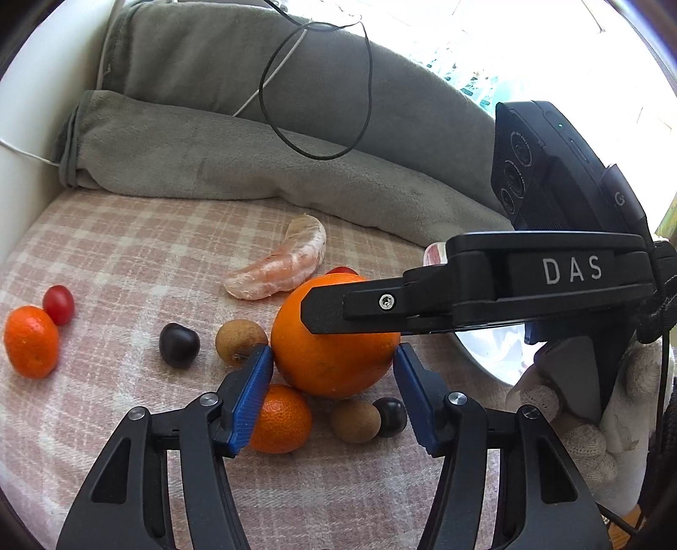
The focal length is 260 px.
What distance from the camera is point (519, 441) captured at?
0.051m

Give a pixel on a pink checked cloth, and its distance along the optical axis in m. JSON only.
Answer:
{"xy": [126, 245], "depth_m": 0.151}

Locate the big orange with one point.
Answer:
(334, 338)

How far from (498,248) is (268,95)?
26.4 centimetres

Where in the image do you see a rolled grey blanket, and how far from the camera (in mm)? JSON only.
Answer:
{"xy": [211, 156], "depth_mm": 204}

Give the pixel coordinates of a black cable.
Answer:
[368,85]

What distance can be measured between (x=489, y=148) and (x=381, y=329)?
0.338 metres

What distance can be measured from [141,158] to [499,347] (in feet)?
1.349

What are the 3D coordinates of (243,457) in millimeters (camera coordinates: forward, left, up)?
(101, 44, -86)

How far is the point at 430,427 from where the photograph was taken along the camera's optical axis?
0.067 metres

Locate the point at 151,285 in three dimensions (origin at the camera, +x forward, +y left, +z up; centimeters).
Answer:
(14.2, 12.1, -0.3)

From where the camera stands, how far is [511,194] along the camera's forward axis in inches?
4.64

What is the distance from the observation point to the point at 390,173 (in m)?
0.263

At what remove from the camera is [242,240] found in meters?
0.204

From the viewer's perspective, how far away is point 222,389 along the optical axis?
0.081 metres

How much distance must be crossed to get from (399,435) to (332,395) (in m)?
0.067

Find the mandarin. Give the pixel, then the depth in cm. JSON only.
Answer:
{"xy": [281, 418], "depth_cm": 9.9}

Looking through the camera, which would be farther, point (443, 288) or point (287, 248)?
point (287, 248)

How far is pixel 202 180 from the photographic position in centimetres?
20.8

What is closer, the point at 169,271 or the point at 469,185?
the point at 169,271

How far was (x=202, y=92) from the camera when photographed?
0.632 feet

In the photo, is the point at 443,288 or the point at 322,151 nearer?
the point at 443,288
